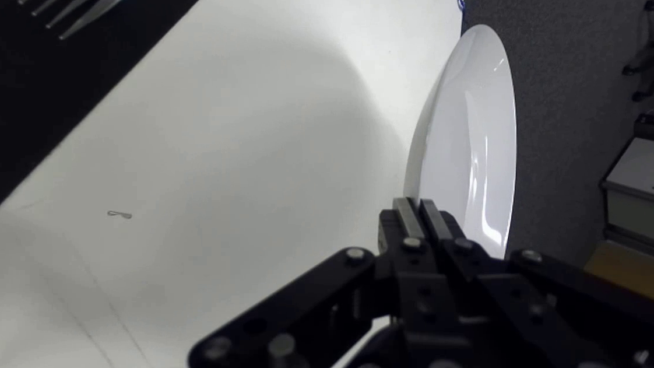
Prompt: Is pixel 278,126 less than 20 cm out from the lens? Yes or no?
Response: No

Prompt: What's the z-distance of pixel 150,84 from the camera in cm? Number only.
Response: 20.9

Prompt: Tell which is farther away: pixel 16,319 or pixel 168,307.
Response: pixel 168,307

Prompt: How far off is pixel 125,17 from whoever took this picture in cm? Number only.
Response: 19.1

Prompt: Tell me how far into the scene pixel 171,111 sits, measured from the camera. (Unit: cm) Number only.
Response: 22.0

